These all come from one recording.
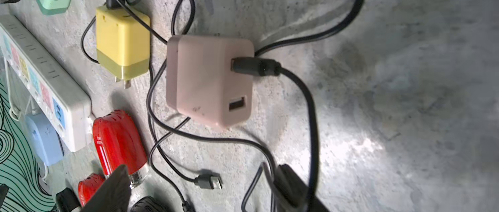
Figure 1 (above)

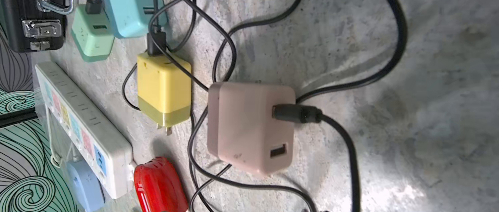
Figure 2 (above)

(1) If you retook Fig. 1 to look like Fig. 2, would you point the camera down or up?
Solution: Up
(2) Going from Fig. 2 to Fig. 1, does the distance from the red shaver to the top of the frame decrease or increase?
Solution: Decrease
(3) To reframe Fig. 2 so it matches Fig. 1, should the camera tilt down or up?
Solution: Down
